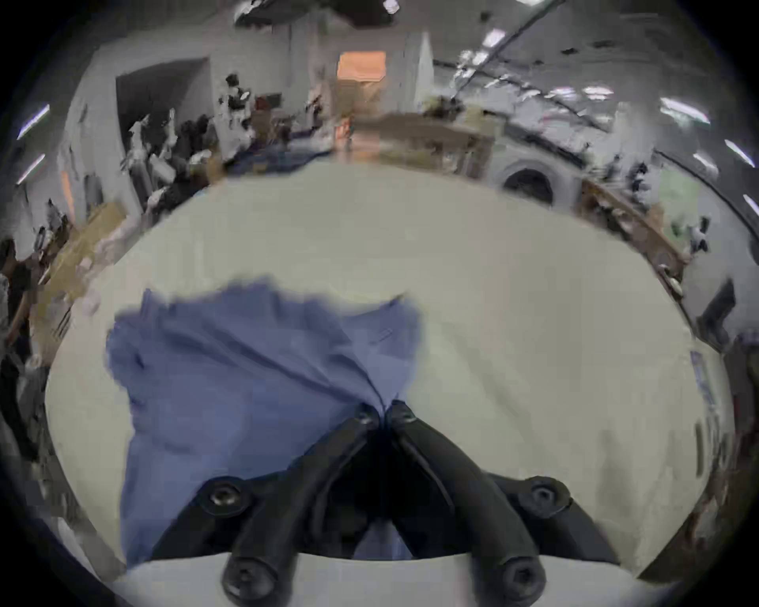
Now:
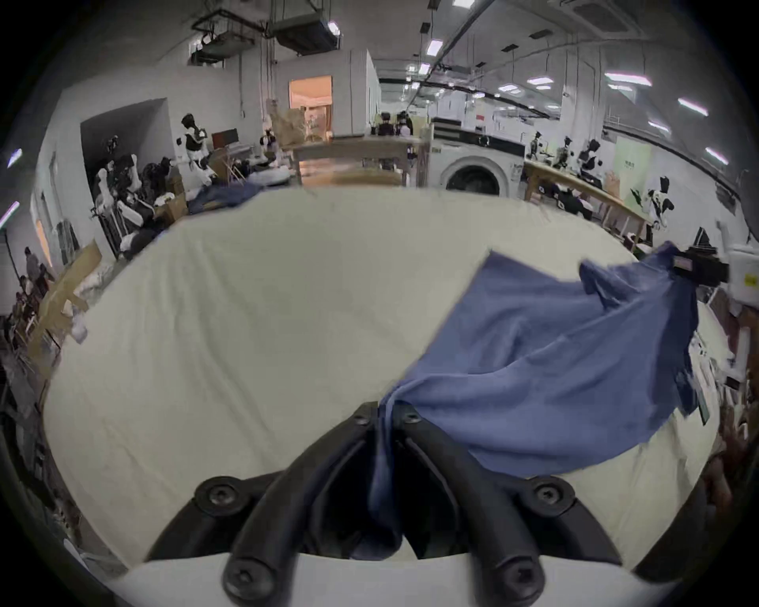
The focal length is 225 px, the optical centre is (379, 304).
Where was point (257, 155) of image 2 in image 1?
[301, 122]
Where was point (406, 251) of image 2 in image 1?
[483, 263]
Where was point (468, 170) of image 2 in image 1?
[525, 172]
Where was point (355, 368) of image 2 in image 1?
[446, 395]
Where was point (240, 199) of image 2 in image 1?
[293, 168]
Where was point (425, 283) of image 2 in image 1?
[505, 304]
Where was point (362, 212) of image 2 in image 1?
[430, 206]
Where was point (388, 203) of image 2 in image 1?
[454, 199]
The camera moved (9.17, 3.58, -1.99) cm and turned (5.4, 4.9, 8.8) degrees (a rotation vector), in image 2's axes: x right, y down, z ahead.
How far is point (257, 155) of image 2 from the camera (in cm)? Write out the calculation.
Match in image 1: (301, 122)
Lens distortion: too large to triangulate
Depth by eye ~ 275.5 cm
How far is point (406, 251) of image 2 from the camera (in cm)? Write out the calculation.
Match in image 1: (483, 263)
Lens distortion: too large to triangulate
Depth by eye ~ 41.1 cm
